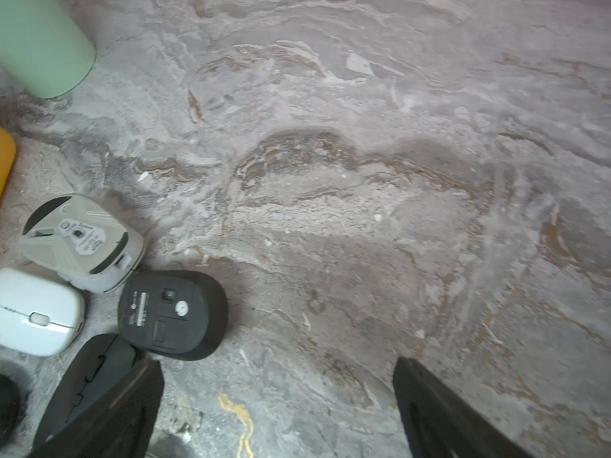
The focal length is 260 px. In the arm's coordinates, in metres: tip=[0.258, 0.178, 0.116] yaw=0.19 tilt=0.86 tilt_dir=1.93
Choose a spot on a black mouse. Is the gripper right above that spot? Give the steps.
Black mouse: pixel (107, 357)
Going straight down, the gripper lands at: (308, 354)
Offset right in the image ≈ -0.153 m
Offset up in the image ≈ -0.004 m
Image right, in the arm's axes = (cos(yaw), sin(yaw)) = (cos(0.19), sin(0.19)) = (0.982, 0.189)
Image up, in the arm's axes = (-sin(yaw), cos(yaw)) = (-0.189, 0.982)
Move = offset right * image right + offset up * image up = -0.153 * (0.982, 0.189) + (-0.004) * (-0.189, 0.982) = (-0.149, -0.033) m
Goal = tip + move = (0.258, 0.178) + (-0.149, -0.033) = (0.109, 0.145) m
Distance to move = sqrt((-0.149)^2 + (-0.033)^2) = 0.153 m
Lined up (within 0.02 m)? 0.153 >= 0.02, so no
